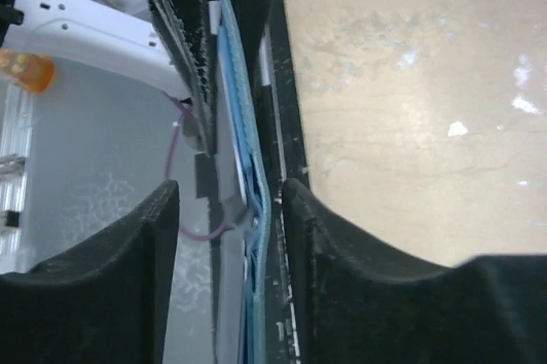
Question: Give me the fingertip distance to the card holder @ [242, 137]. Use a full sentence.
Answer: Measured from the fingertips, the card holder @ [242, 137] is 27 millimeters away.

